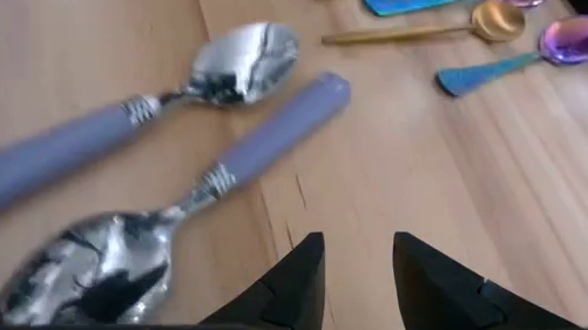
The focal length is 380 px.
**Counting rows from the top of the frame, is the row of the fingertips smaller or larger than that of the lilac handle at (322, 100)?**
Larger.

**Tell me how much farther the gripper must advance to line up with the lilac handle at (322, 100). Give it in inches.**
~3.4 inches.

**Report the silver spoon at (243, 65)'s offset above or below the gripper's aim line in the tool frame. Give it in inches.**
1.8 inches up.

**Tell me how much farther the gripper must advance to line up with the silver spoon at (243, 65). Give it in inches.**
~2.7 inches.

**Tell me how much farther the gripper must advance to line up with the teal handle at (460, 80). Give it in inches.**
~6.1 inches.

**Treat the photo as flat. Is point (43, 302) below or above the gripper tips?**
Below.

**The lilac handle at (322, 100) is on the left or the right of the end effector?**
Left.

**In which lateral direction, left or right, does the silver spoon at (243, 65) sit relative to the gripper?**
Left.

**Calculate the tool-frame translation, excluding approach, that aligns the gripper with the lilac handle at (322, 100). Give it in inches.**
0.5 inches left and 1.1 inches up.

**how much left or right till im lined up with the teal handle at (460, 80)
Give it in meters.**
0.074 meters right.

